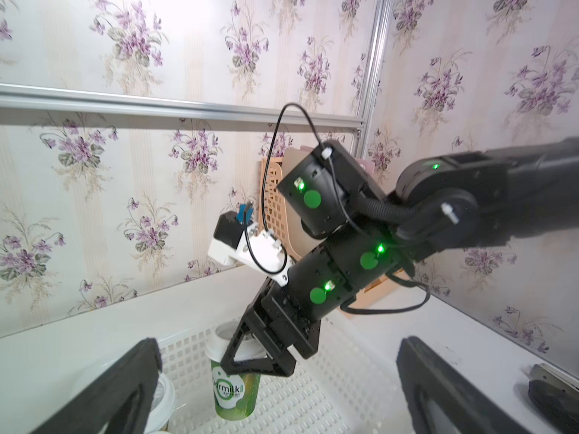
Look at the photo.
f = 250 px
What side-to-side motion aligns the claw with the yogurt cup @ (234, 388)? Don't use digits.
Forty-six millimetres to the left

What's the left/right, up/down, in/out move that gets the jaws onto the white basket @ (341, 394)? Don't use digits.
Ninety-four millimetres to the right, then three hundred thirty millimetres down, then one hundred sixty-two millimetres forward

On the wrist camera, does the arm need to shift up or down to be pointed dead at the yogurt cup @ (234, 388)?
Down

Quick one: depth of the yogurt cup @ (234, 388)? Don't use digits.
Two hundred forty-six millimetres

